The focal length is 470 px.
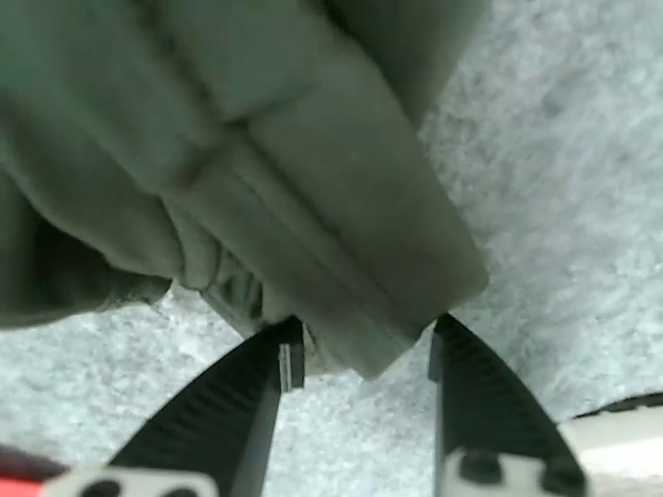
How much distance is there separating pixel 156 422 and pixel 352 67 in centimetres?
7.9

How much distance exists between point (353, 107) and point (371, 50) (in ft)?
0.037

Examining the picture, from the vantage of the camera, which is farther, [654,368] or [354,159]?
[654,368]

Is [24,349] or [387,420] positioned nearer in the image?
[24,349]

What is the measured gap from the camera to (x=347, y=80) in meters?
0.095

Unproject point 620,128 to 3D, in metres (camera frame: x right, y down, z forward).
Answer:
(0.073, -0.030, 0.118)

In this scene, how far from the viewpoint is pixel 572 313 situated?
0.497ft

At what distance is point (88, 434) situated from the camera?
147mm

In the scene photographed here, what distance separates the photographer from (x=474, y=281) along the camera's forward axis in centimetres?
12.8

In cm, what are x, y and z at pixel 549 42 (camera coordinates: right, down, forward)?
(4.9, -4.6, 10.4)

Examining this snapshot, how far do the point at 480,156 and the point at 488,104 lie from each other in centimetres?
1.3

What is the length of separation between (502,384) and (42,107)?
0.360ft

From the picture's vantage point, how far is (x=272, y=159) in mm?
104

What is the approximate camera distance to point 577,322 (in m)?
0.154

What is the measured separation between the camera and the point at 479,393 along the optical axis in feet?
0.316

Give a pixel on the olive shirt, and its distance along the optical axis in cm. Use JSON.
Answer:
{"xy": [312, 187], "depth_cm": 10.8}

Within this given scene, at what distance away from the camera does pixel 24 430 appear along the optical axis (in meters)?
0.141

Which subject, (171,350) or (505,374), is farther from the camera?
(171,350)
